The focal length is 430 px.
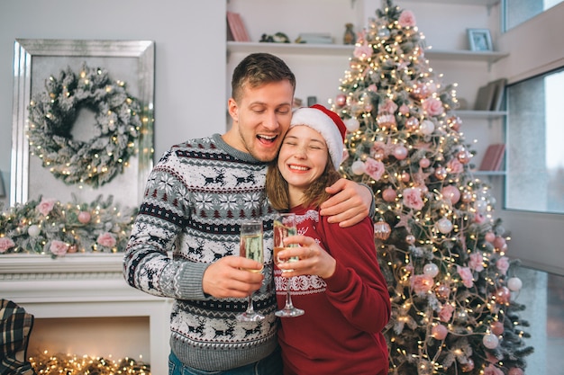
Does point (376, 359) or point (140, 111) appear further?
point (140, 111)

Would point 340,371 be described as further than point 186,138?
No

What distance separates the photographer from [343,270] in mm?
1179

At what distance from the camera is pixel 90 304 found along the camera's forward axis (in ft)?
9.33

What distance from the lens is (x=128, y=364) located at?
116 inches

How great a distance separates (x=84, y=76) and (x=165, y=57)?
64cm

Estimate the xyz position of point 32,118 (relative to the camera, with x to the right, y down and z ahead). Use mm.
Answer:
(-1854, -516, 3170)

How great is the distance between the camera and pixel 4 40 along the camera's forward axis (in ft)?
11.1

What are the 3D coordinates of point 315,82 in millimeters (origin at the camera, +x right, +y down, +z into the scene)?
(312, -974, 3936)

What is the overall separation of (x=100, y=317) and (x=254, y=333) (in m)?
2.16

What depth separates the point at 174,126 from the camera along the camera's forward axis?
348cm

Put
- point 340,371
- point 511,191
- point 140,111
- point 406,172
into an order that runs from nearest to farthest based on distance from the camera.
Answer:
point 340,371 → point 406,172 → point 140,111 → point 511,191

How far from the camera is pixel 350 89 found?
304cm

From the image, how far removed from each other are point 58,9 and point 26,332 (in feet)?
8.25

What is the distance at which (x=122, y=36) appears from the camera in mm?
3441

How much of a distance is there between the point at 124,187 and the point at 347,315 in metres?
2.58

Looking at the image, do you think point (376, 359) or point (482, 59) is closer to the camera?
point (376, 359)

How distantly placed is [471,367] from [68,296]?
2601 millimetres

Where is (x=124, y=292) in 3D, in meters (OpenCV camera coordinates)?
(-1.05, 0.70, 2.84)

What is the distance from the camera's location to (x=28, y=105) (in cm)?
325

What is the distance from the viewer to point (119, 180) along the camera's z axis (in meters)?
3.35

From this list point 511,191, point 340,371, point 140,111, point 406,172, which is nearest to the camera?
point 340,371

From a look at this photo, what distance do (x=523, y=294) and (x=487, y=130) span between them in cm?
164
